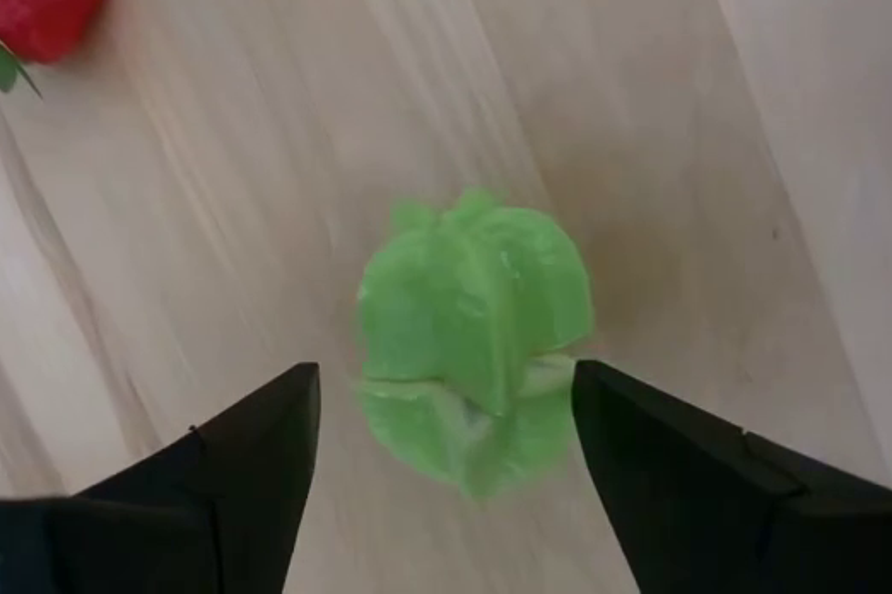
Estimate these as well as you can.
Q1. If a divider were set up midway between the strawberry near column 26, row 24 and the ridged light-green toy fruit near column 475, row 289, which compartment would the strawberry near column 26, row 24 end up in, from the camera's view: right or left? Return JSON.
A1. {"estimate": "left"}

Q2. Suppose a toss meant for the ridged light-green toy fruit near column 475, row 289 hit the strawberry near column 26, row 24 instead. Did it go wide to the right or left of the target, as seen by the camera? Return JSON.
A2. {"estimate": "left"}

